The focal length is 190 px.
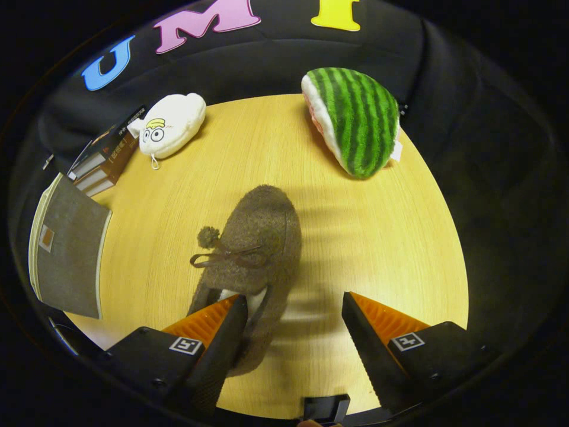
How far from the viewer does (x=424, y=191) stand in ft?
0.823

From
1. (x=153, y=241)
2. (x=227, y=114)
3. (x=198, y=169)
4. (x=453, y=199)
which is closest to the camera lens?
(x=153, y=241)

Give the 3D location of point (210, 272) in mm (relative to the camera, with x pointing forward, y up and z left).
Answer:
(147, -56, 63)

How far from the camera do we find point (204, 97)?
546 mm

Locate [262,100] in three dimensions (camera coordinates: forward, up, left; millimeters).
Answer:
(477, 380, 69)

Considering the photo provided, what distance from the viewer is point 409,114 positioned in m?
0.598

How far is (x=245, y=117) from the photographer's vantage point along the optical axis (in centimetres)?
42.0

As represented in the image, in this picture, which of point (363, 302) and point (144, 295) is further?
point (144, 295)

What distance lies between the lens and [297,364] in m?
0.146

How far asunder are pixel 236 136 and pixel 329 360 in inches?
17.81

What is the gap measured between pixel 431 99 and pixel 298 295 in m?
0.847

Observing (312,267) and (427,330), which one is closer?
(427,330)

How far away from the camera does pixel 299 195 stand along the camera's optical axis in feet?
0.876

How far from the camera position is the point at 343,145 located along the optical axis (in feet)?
0.756

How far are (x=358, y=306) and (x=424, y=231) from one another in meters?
0.180

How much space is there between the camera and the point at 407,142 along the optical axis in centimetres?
32.3

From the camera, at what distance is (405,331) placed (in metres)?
0.070

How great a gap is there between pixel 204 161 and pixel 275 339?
346mm

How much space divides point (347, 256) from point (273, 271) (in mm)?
100

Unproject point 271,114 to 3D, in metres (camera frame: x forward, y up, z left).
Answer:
(0.413, 0.275, 0.036)

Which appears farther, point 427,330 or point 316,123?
point 316,123

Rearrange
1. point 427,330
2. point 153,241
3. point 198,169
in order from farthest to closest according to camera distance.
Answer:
point 198,169, point 153,241, point 427,330

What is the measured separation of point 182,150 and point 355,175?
0.364m
